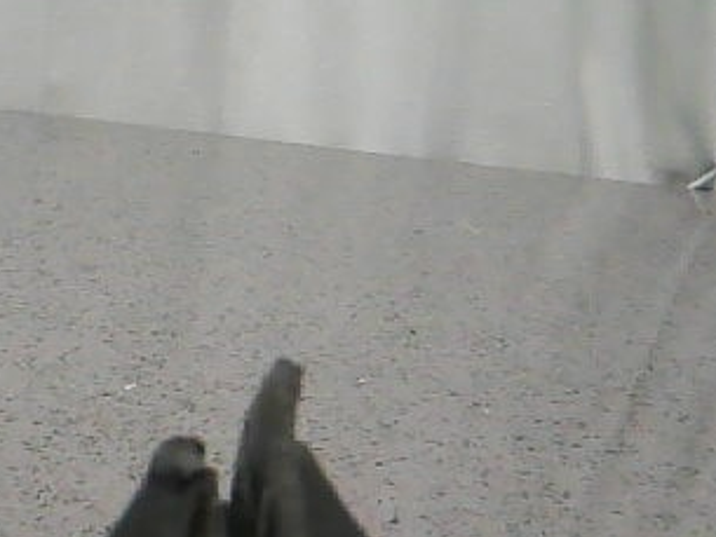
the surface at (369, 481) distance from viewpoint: 35.2cm
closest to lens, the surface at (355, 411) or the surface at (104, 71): the surface at (355, 411)
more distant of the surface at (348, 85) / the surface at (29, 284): the surface at (348, 85)
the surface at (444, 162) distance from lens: 79.9cm
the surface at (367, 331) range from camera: 47.1cm
